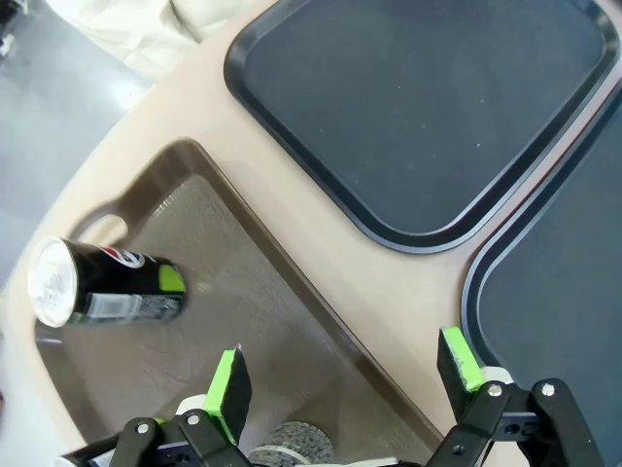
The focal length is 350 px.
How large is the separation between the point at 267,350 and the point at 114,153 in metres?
0.249

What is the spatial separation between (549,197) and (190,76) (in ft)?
1.093

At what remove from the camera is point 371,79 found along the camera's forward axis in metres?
0.261

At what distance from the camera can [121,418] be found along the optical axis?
273 mm

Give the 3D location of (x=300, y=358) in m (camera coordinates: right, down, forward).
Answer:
(-0.007, 0.087, 0.244)

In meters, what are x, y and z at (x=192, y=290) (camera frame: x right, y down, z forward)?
(-0.094, 0.042, 0.269)

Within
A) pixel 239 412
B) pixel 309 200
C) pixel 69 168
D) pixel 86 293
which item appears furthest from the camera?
pixel 69 168

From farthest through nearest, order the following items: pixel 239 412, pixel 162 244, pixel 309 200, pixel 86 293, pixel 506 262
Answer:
1. pixel 162 244
2. pixel 309 200
3. pixel 506 262
4. pixel 86 293
5. pixel 239 412

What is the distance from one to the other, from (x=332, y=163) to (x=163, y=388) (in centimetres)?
23.3

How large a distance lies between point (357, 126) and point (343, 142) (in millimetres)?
16

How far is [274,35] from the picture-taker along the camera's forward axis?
0.288 m

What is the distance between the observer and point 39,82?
139.4 centimetres

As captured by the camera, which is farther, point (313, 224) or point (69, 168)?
point (69, 168)

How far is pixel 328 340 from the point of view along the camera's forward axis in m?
0.243

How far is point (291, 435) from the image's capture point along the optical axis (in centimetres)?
22.4

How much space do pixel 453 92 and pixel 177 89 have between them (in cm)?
25.1

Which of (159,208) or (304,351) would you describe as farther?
(159,208)

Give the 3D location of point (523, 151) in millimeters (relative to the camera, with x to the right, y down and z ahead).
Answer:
(161, -65, 228)

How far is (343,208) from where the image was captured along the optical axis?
0.820 ft

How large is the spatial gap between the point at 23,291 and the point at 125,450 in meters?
0.399

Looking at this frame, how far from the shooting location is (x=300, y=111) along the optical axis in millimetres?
271

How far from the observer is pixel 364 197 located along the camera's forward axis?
250 millimetres
